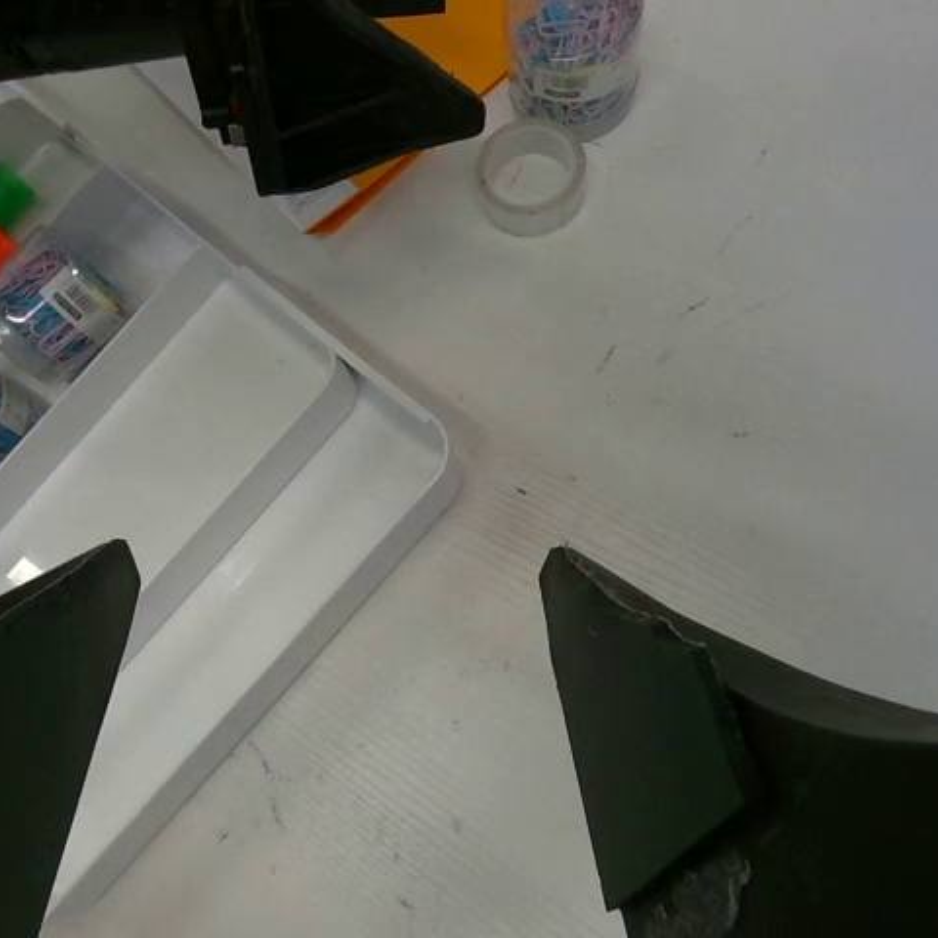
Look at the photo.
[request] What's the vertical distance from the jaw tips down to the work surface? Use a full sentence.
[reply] To bring its tips level with the work surface, the hand must descend 186 mm.
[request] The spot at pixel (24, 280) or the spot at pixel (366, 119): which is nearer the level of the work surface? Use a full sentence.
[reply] Of the spot at pixel (24, 280) and the spot at pixel (366, 119), the spot at pixel (24, 280) is lower.
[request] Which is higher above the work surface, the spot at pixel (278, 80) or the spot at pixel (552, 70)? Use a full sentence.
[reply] The one that's higher is the spot at pixel (278, 80).
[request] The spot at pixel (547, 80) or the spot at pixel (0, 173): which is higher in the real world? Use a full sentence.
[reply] The one that's higher is the spot at pixel (547, 80).
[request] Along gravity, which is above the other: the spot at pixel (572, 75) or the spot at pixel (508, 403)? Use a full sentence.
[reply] Of the spot at pixel (572, 75) and the spot at pixel (508, 403), the spot at pixel (572, 75) is higher.
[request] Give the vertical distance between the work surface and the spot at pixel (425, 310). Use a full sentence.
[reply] The spot at pixel (425, 310) is 0 mm above the work surface.
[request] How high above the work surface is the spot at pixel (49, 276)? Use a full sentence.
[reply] Relative to the work surface, the height of the spot at pixel (49, 276) is 58 mm.
